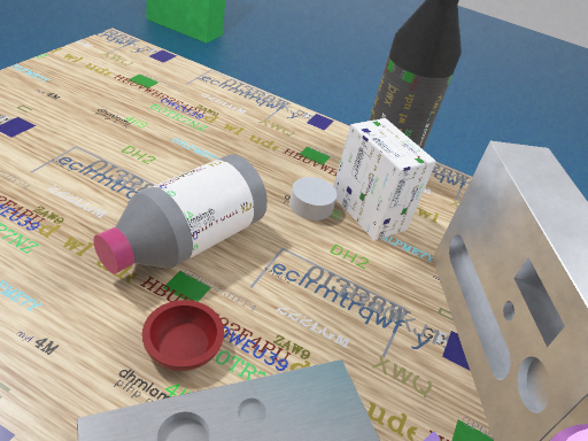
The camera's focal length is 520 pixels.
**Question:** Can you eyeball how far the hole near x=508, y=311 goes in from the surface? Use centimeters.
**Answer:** 0.6

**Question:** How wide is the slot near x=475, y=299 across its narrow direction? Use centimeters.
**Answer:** 2.6

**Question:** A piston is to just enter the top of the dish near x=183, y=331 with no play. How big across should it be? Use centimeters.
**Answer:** 4.3

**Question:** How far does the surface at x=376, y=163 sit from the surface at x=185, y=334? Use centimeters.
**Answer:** 20.8

